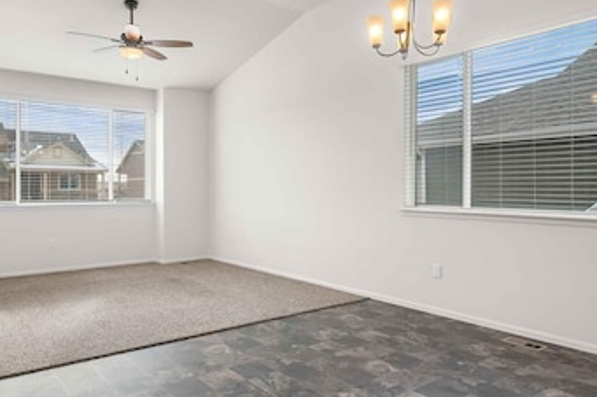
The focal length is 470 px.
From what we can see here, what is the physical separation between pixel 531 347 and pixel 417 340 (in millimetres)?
819

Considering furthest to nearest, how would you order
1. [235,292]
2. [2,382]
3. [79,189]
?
[79,189]
[235,292]
[2,382]

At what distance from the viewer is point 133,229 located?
735 cm

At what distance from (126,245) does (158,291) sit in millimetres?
2170

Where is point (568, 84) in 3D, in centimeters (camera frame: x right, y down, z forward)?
(208, -89, 374)

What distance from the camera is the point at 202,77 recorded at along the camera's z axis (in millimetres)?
7099

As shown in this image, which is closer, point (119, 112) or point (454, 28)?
point (454, 28)

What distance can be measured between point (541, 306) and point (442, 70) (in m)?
2.25

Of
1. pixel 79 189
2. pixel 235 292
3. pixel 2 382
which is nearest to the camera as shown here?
pixel 2 382

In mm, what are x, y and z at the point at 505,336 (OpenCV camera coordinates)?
(1641, 1097, 3924)

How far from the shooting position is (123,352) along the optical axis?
3.47m

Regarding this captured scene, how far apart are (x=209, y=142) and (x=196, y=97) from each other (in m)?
0.77

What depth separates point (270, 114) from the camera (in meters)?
6.42

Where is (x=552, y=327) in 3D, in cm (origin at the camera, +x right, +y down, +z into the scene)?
(193, 98, 377)

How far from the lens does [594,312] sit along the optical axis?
356 cm

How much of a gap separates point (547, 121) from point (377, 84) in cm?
169

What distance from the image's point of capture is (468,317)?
428cm

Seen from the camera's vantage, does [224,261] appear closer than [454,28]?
No

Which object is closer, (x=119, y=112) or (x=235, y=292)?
(x=235, y=292)

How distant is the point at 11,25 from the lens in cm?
496

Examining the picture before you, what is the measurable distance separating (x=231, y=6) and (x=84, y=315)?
3.70 meters

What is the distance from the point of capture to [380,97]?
16.2 feet

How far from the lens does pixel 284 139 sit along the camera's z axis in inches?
244
